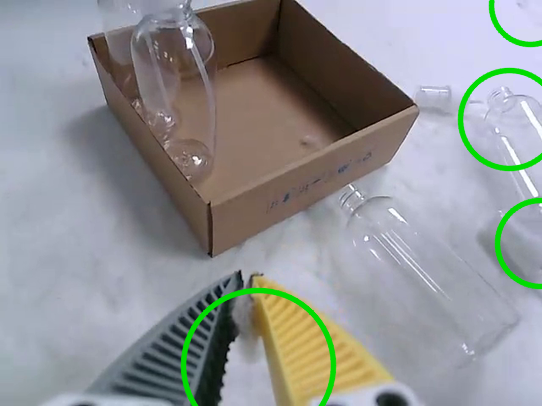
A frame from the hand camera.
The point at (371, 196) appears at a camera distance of 27.3 cm.
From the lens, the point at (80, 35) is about 33.6 cm away.
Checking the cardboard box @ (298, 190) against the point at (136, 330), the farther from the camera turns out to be the cardboard box @ (298, 190).
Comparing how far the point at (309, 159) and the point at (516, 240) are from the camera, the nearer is the point at (309, 159).
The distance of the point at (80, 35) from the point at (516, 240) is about 38.6 cm.
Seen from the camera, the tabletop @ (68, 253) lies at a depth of 21.8 cm.
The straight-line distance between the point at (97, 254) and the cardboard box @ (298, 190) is 12.2 cm.
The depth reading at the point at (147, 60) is 19.3 cm.
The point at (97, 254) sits 22.0 cm from the camera.
